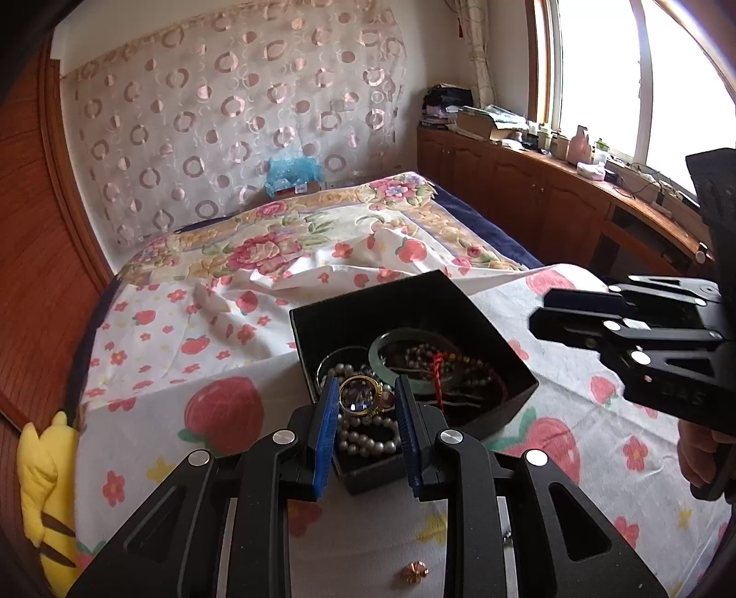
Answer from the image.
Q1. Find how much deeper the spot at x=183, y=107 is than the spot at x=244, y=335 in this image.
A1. 51.4 cm.

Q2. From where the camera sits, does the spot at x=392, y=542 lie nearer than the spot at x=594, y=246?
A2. Yes.

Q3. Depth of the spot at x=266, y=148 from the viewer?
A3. 153.7 cm.

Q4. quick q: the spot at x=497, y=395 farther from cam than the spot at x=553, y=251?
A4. No.

